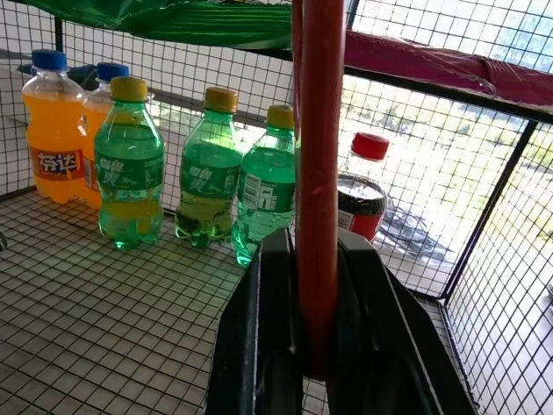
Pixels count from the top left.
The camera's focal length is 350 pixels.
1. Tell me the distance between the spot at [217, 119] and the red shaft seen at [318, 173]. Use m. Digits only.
0.286
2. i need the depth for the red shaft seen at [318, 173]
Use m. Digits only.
0.060
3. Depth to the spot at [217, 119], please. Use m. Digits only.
0.328
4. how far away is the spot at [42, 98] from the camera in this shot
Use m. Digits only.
0.343
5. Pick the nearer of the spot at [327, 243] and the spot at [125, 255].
spot at [327, 243]
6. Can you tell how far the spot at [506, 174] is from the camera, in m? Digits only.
0.303
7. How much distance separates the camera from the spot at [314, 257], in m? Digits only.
0.061
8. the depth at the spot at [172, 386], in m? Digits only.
0.231
